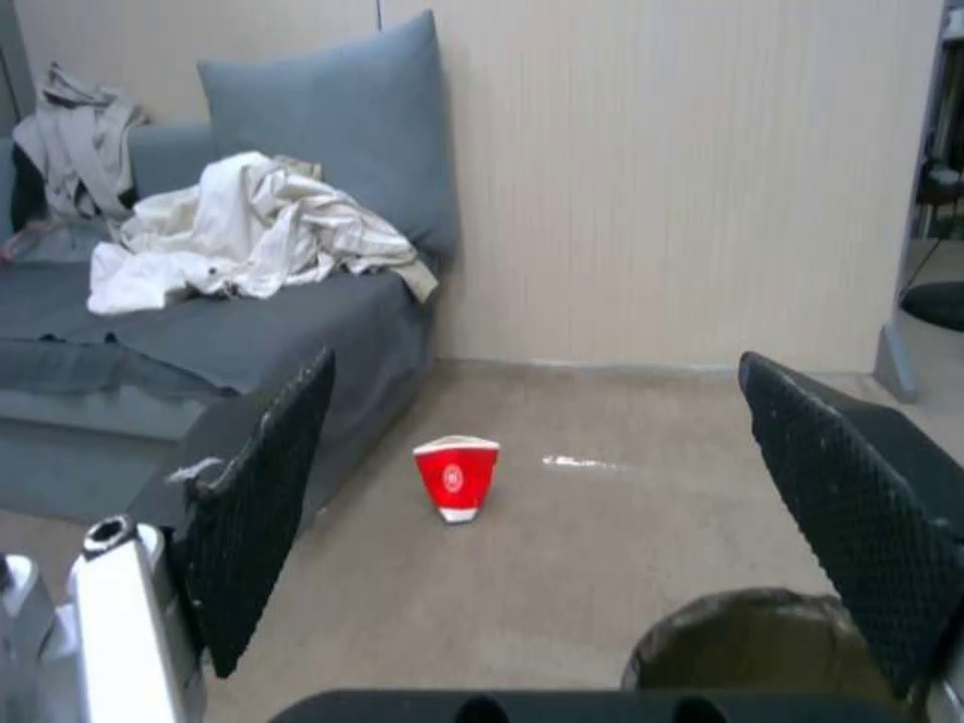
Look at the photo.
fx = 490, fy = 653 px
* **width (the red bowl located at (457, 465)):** 5 inches
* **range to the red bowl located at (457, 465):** 34 inches
